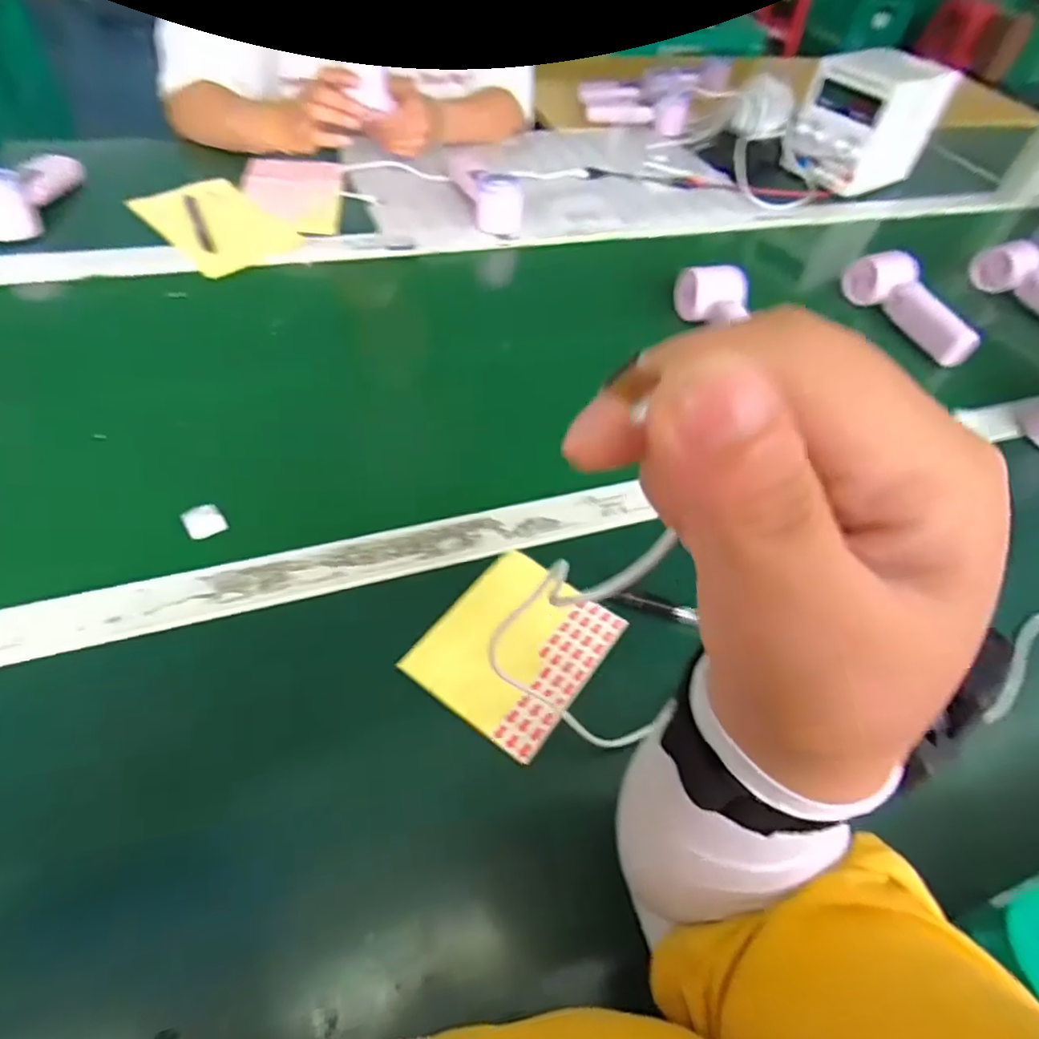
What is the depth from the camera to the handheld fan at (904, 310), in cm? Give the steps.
Opposite edges: (855, 261), (978, 347)
Actual size across the view ≈ 17.5 cm
Size in pixels = √((978 - 855)² + (347 - 261)²) = 150 px
Focal length ≈ 600 px
Distance = focal length × actual size / size in pixels = 600 × 17.5 / 150 = 70.0 cm
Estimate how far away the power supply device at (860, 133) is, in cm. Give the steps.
Opposite edges: (901, 51), (831, 194)
Actual size across the view ≈ 25.0 cm
Size in pixels = √((901 - 831)² + (194 - 51)²) = 159 px
Distance = focal length × actual size / size in pixels = 600 × 25.0 / 159 = 94.3 cm
